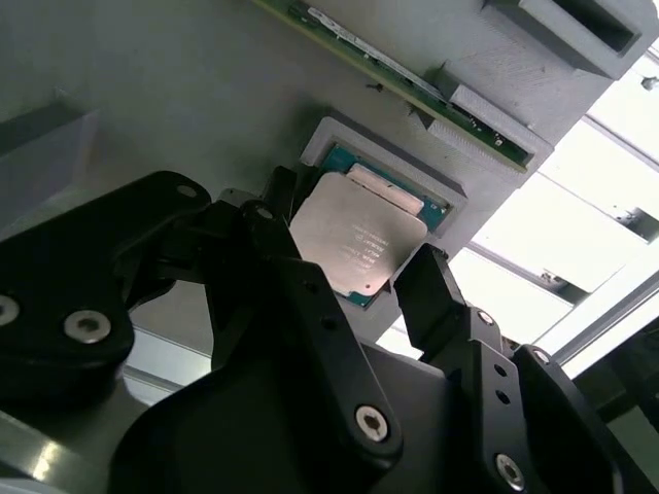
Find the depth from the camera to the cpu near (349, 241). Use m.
about 0.147 m
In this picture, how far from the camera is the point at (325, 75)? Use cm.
about 13.0 cm
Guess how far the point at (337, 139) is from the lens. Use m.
about 0.130 m
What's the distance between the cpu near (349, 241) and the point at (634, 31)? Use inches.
about 3.8 in
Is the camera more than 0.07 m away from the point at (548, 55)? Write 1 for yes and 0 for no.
1
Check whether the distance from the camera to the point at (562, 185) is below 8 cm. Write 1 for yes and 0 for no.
0
